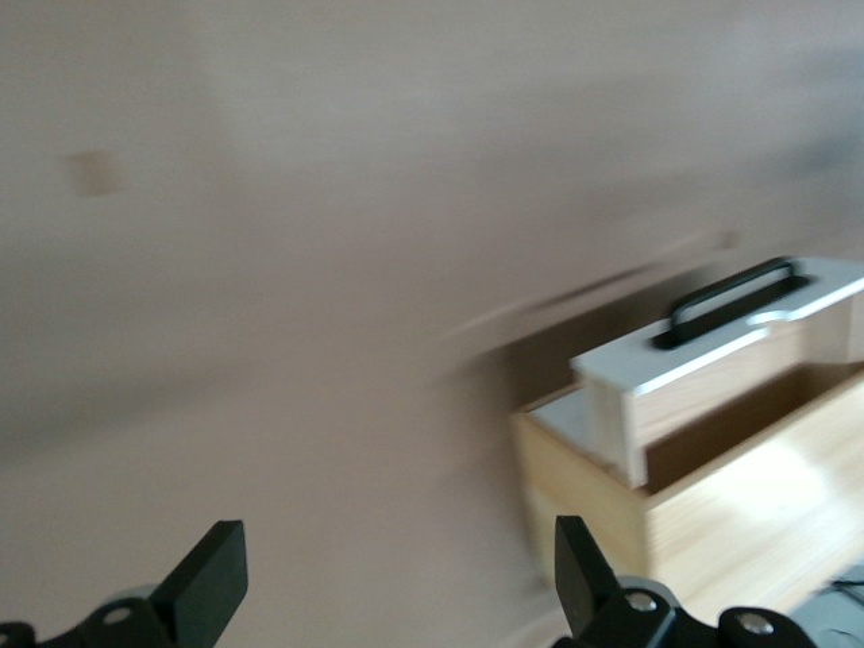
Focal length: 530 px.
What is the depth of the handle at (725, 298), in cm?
49.1
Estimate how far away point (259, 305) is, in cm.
45.1
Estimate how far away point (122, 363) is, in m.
0.418
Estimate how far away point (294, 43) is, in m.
0.408
